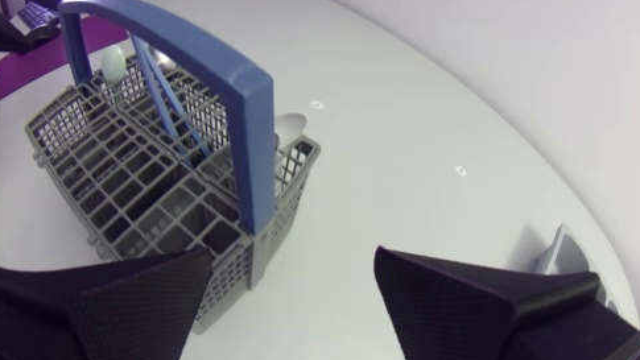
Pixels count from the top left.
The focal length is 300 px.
Estimate how far from the lens the basket at 137,166 is. No need to be exact.
18cm.
what depth is the spot at 343,301 at
No need to be exact.
27cm.
From where this photo was taken, how far away is the spot at 345,160? No need to be exact.
37cm.
How far off is the spot at 236,34 from whoever took this picture? No need to be exact.
52cm.
Can you tell how much farther the camera is from the spot at 289,12 than from the spot at 230,247? No need to be exact.
48cm.
Hey, which is nearer the camera, the spot at 511,152 or the spot at 221,310?
The spot at 221,310.
Based on this photo, what's the distance between the spot at 345,160 and the spot at 343,301? No need to be exact.
18cm.
